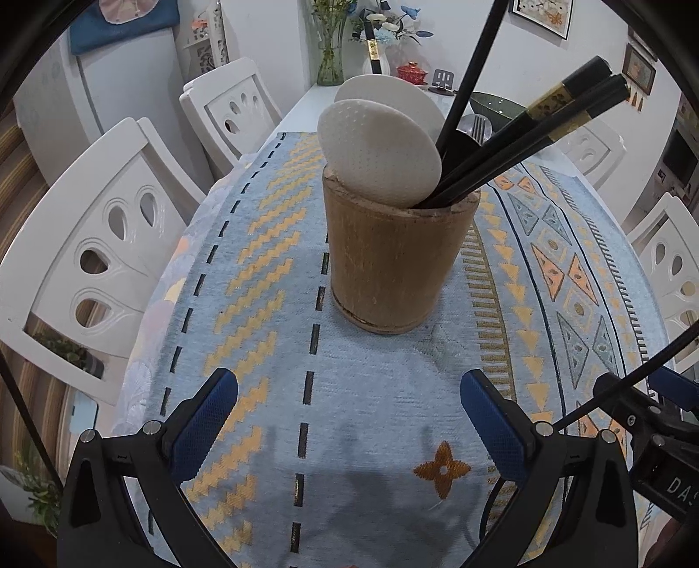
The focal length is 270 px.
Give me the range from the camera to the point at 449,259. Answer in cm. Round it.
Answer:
Depth: 16 centimeters.
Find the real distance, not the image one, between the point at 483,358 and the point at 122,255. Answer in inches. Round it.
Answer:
Roughly 17 inches.
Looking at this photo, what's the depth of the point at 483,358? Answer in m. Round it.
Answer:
Maybe 0.20 meters.
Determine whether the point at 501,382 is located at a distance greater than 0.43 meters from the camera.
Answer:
Nope
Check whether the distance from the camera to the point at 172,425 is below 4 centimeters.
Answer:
Nope
